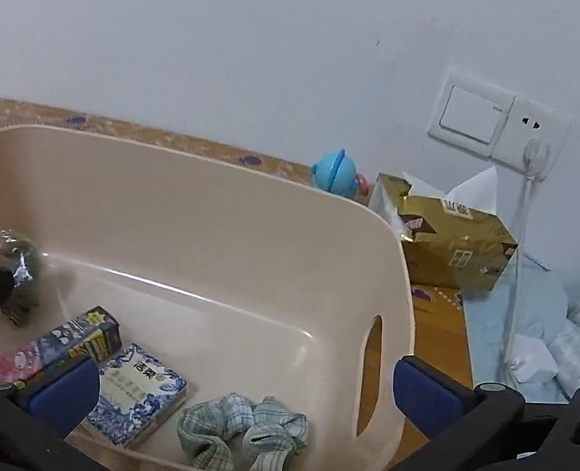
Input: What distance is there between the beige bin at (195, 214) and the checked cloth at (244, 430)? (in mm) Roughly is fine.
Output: roughly 152 mm
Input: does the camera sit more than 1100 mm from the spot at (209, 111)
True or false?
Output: false
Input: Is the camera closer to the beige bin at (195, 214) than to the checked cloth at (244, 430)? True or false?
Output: false
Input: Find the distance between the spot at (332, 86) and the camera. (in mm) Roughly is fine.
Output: roughly 532 mm
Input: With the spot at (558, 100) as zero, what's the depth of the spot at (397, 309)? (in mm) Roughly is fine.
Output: roughly -243 mm
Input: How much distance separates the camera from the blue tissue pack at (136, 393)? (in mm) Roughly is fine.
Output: roughly 254 mm
